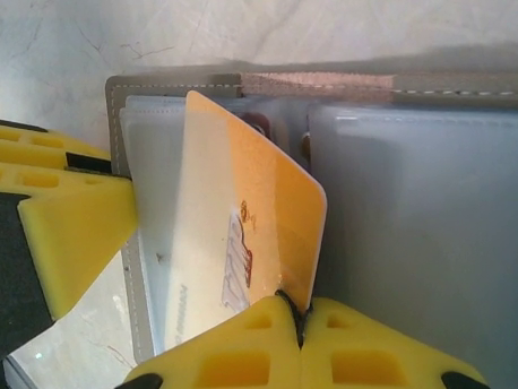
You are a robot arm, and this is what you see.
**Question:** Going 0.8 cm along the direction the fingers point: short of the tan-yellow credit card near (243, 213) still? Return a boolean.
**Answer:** true

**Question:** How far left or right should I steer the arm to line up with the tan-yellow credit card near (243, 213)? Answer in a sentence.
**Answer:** To line the gripper up with the tan-yellow credit card near (243, 213), it needs to move 13 mm left.

